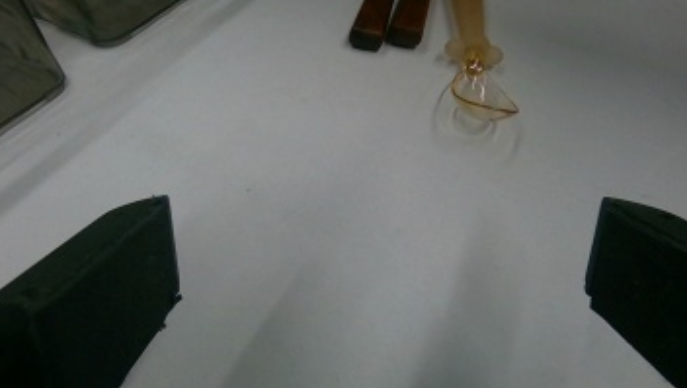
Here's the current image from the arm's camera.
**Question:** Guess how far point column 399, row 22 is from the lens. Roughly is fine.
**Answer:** Somewhere near 20cm.

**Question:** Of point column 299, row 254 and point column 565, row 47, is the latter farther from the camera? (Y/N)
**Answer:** Y

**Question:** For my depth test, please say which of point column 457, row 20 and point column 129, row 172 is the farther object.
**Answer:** Point column 457, row 20.

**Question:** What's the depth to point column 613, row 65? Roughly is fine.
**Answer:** It's 21cm away.

